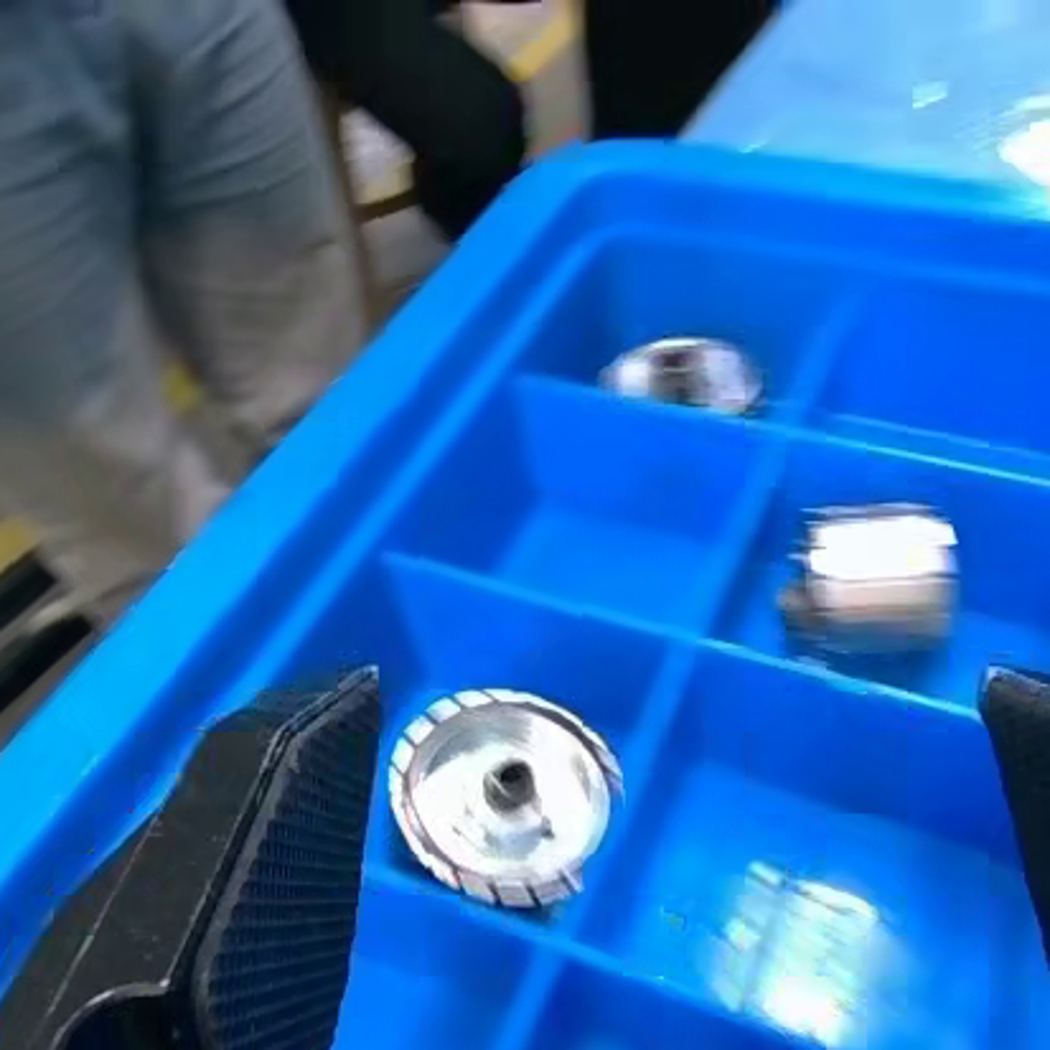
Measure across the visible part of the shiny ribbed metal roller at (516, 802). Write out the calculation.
Physical span: about 3.4 cm
Edge pixels: (395, 747), (601, 840)
Span in the image = sqrt((601 - 395)^2 + (840 - 747)^2) = 226 px
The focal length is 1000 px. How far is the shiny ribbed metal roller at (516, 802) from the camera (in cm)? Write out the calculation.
Distance from the camera = focal length * physical span / span in the image = 1000 * 3.4 / 226 = 15.0 cm
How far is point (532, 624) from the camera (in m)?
0.159
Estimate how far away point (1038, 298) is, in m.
0.178
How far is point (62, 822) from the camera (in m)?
0.119
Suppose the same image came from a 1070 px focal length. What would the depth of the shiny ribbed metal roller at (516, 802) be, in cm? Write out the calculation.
Distance from the camera = focal length * physical span / span in the image = 1070 * 3.4 / 226 = 16.1 cm
